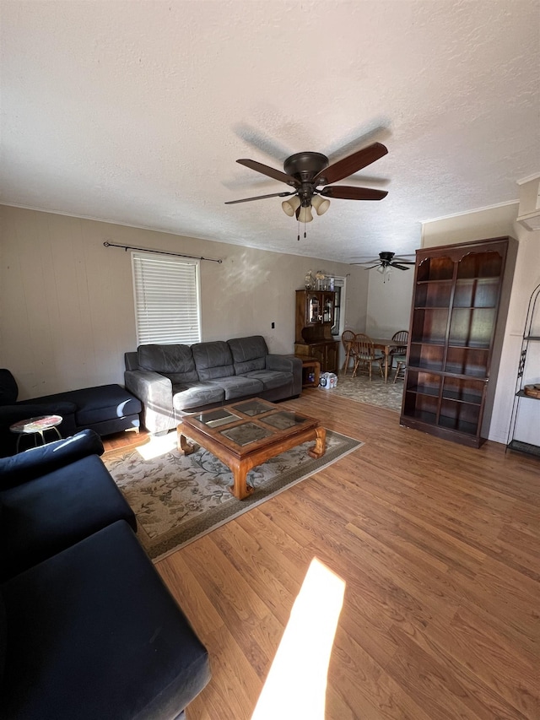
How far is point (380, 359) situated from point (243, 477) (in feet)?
14.1

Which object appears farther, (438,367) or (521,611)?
(438,367)

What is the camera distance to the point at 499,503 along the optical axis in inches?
83.7

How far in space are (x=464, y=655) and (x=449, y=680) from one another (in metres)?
0.14

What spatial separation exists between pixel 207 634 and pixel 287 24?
249 centimetres

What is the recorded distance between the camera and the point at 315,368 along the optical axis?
5.14 metres

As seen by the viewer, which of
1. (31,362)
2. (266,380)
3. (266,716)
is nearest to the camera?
(266,716)

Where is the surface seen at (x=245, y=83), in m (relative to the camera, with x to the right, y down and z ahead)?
(-0.11, -1.29, 1.34)

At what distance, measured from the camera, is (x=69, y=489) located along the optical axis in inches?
61.5

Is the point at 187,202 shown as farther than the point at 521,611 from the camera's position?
Yes

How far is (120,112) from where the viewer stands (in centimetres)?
153

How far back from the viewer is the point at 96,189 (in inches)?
98.3

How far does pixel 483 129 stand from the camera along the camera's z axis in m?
1.63

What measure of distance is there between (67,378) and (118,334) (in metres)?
0.75

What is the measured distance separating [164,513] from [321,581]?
1.13m

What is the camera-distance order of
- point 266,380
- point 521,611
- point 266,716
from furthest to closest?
point 266,380
point 521,611
point 266,716

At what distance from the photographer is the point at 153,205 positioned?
113 inches

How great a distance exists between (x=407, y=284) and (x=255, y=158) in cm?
548

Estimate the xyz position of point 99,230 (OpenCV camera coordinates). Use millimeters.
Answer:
(-1980, -1506, 3312)

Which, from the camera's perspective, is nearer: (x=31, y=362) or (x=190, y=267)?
(x=31, y=362)

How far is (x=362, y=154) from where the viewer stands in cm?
154

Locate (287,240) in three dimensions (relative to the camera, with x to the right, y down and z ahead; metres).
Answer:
(0.26, -1.80, 4.30)

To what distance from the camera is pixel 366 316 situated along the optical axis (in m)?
7.21
